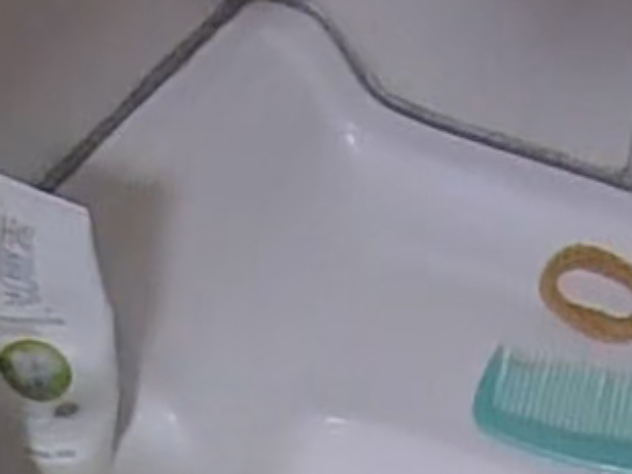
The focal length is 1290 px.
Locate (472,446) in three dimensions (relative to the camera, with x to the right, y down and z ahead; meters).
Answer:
(0.070, 0.093, 0.570)

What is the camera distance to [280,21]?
0.667 m

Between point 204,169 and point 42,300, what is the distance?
15.2 centimetres

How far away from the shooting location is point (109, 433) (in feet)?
1.722

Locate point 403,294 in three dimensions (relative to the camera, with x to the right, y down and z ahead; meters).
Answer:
(0.042, 0.028, 0.618)

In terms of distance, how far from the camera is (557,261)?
623 millimetres

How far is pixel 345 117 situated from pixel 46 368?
8.88 inches

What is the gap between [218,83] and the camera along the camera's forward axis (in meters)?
0.627

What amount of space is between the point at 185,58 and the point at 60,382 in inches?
7.92

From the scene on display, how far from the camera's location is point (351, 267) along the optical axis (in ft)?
2.024

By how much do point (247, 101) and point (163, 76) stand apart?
43mm

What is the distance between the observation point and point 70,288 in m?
0.470

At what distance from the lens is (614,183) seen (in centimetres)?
63.9

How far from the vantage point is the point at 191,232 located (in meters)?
0.592

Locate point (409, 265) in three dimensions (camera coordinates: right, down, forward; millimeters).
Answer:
(45, 14, 625)

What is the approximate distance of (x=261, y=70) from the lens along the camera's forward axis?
645 mm

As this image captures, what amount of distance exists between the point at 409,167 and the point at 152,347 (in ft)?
0.542
